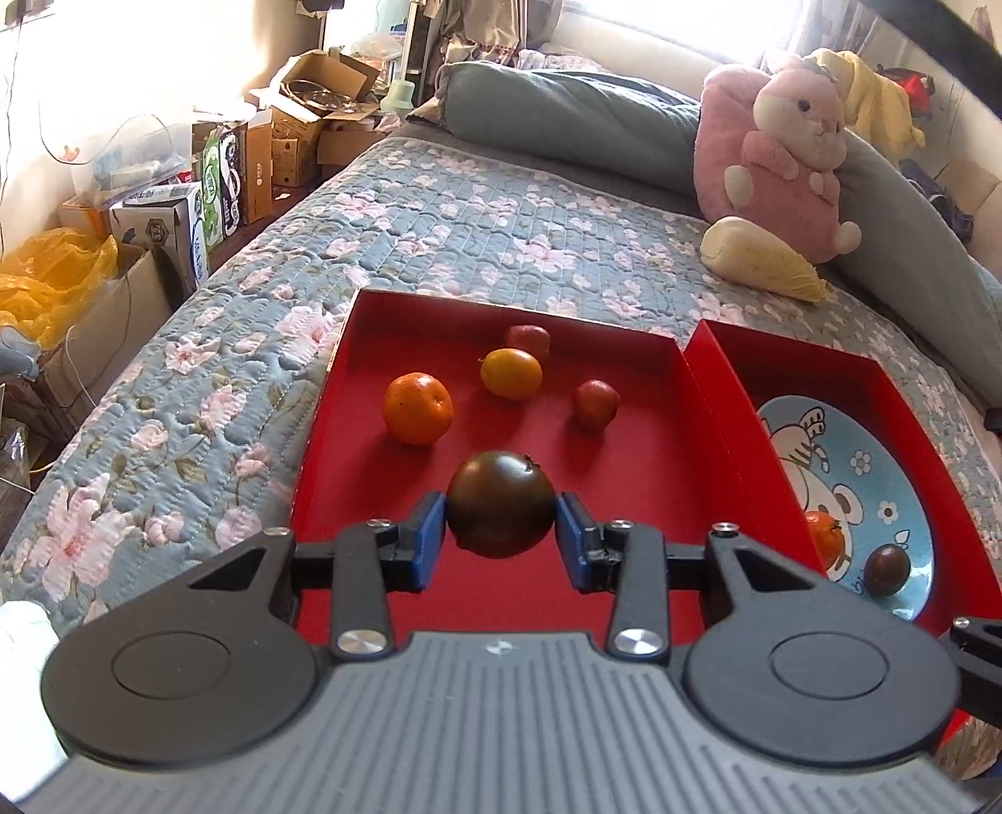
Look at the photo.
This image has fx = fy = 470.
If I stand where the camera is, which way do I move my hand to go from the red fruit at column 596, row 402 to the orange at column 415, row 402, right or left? Left
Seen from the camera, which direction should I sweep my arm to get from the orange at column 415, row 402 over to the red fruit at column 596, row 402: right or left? Right
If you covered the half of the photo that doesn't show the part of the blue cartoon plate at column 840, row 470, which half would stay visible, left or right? Right
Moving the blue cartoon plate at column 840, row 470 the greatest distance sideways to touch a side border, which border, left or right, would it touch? Left
